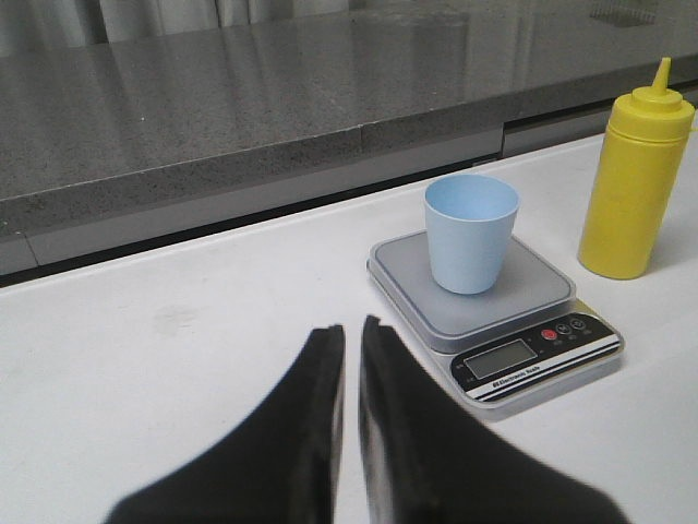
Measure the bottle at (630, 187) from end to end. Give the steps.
Physical span ≈ 20.0 cm
Endpoints: (604, 275), (669, 58)
Span in pixels = √((669 - 604)² + (275 - 58)²) = 227 px
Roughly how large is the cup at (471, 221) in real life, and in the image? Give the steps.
Physical span ≈ 10.1 cm
Endpoints: (471, 174), (471, 293)
Span in pixels = 293 - 174 = 119 px
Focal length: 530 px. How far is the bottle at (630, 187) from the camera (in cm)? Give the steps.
Depth = focal length · physical span / span in pixels = 530 · 20.0 / 227 = 46.7 cm
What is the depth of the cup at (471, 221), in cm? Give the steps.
Depth = focal length · physical span / span in pixels = 530 · 10.1 / 119 = 45.0 cm
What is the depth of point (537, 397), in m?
0.407
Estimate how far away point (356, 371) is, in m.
0.433
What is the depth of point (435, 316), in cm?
43.7
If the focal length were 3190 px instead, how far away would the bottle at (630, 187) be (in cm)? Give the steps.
Depth = focal length · physical span / span in pixels = 3190 · 20.0 / 227 = 281.1 cm
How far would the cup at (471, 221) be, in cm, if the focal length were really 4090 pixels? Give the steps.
Depth = focal length · physical span / span in pixels = 4090 · 10.1 / 119 = 347.1 cm
